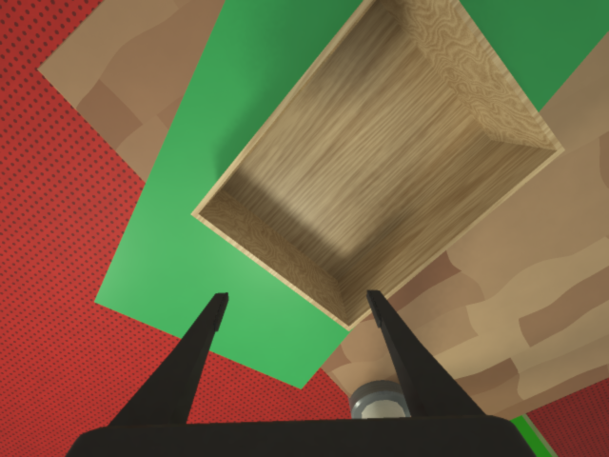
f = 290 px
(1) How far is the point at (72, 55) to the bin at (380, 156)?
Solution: 29.9 centimetres
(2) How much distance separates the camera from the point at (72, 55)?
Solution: 25.9 centimetres
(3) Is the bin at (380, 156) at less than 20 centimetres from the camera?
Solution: Nope
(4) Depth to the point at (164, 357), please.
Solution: 129.0 centimetres
